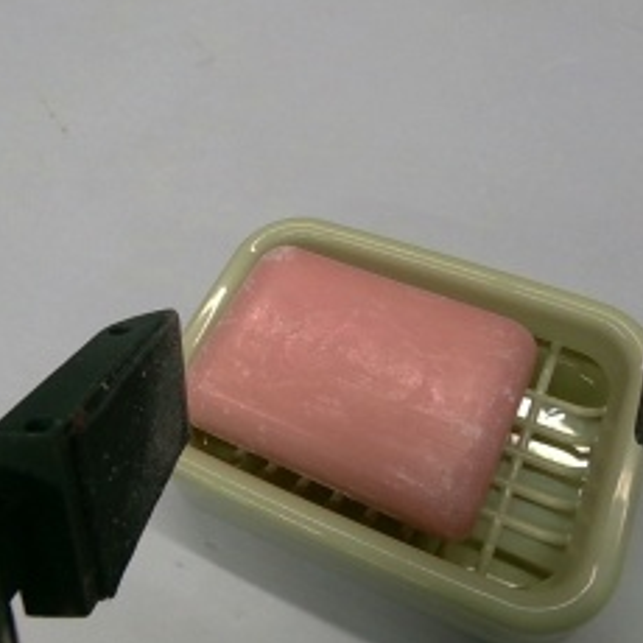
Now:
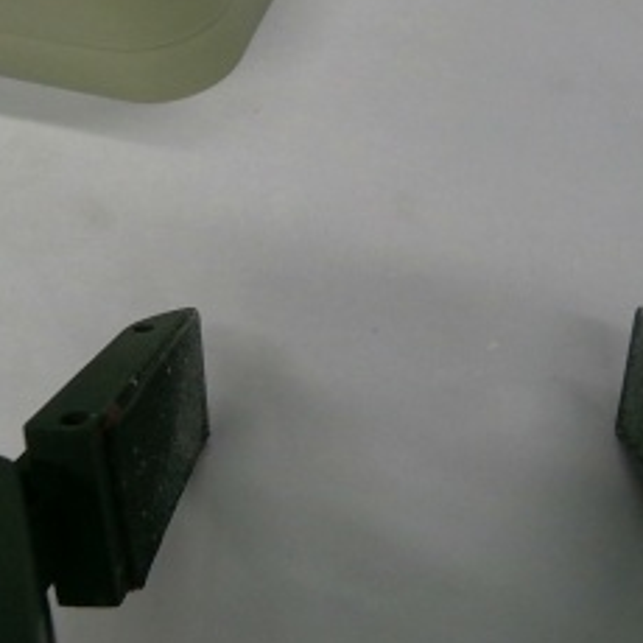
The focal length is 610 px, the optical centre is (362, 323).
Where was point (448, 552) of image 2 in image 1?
out of view
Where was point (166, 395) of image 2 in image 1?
on the gripper
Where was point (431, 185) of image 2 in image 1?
out of view
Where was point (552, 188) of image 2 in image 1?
out of view
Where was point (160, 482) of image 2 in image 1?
on the gripper
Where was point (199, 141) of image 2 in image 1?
out of view
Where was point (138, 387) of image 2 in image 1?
on the gripper
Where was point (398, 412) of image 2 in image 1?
out of view
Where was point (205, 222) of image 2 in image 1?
out of view
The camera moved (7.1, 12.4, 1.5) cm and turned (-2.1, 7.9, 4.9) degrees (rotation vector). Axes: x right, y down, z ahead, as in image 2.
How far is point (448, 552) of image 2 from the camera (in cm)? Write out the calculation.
Same point in image 1: out of view, so can't triangulate
Estimated depth ≈ 9.6 cm
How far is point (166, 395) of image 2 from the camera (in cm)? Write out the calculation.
Same point in image 1: it moves with the camera, so can't triangulate
Estimated depth ≈ 7.7 cm
